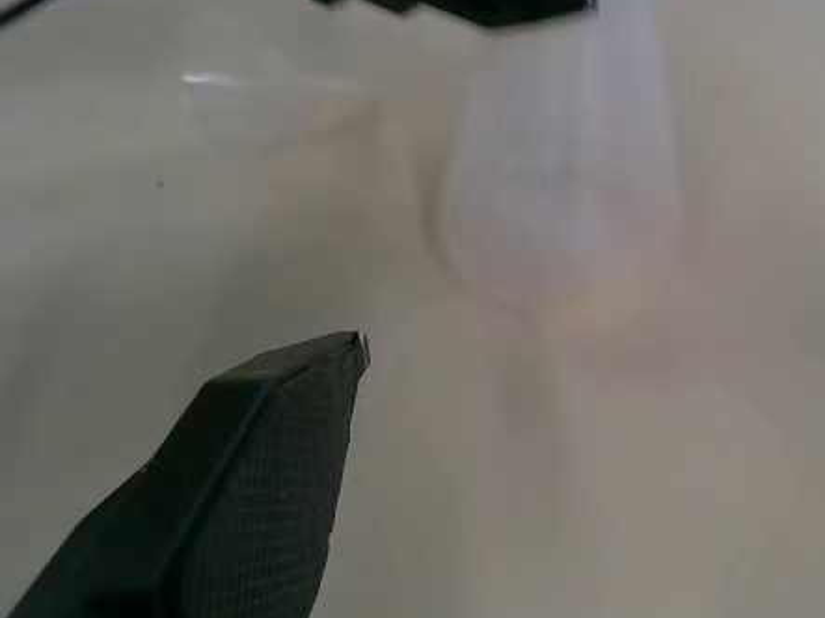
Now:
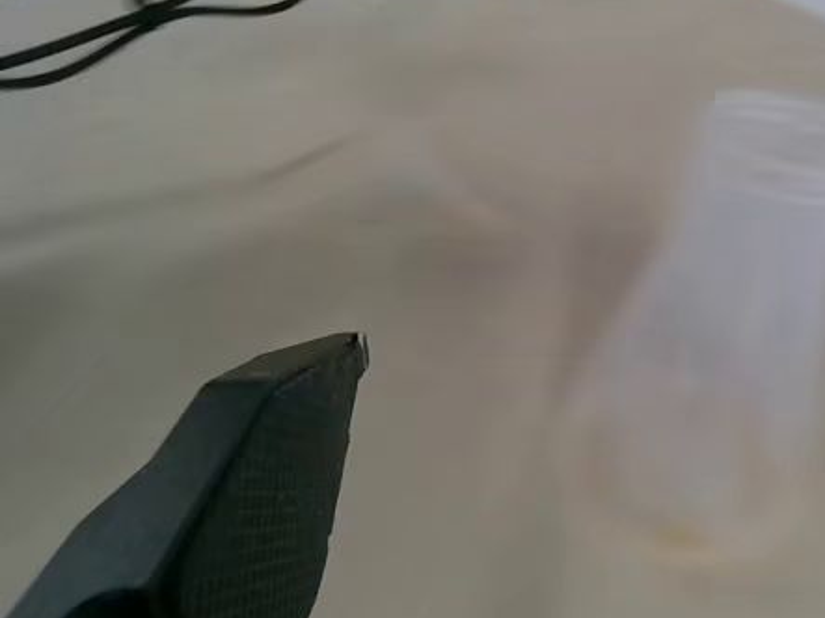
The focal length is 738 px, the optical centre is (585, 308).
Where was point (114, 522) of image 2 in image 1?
on the gripper
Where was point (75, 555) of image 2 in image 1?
on the gripper
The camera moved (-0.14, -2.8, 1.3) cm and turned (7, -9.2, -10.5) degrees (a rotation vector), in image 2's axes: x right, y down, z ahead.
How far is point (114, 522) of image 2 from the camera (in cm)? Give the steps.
In image 1: it moves with the camera, so can't triangulate
Depth ~ 5.9 cm
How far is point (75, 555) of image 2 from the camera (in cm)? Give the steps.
In image 1: it moves with the camera, so can't triangulate
Depth ~ 5.7 cm
